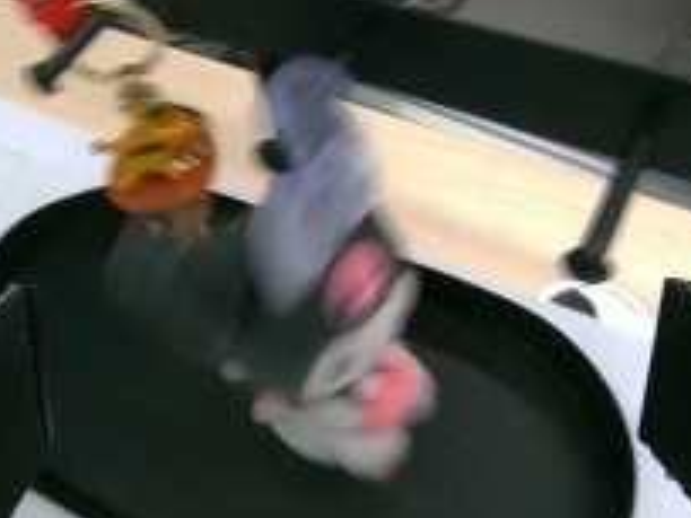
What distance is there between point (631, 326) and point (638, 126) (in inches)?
8.39

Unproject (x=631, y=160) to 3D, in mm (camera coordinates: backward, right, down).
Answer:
(-154, 56, -19)

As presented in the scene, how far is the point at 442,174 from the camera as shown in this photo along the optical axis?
1.322 ft

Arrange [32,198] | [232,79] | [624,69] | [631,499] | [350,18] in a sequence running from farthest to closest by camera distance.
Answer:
[232,79]
[32,198]
[631,499]
[350,18]
[624,69]

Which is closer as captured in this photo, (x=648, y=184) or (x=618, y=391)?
(x=618, y=391)

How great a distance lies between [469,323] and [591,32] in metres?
1.12

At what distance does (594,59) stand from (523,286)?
8.75 inches

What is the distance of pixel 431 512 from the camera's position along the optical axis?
0.29 metres

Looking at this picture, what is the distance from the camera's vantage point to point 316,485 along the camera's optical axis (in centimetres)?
29.8

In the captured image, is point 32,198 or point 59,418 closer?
point 59,418

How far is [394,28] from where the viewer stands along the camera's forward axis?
0.17 meters

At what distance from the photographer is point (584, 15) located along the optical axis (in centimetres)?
132.8

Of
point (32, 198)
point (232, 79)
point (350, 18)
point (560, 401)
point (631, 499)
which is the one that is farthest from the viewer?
point (232, 79)

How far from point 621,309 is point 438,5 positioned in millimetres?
1110

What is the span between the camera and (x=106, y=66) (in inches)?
17.90

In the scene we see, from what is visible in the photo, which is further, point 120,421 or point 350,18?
point 120,421

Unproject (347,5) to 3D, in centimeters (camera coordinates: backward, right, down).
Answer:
(-16.9, 0.0, -5.7)

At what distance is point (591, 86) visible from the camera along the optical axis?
6.16 inches

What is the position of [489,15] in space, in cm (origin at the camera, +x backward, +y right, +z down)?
(-134.2, 24.7, -42.6)

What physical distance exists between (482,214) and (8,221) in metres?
0.25

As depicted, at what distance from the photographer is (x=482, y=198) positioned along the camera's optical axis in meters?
0.39

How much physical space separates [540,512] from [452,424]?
0.05 metres

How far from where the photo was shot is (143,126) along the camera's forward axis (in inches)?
8.46
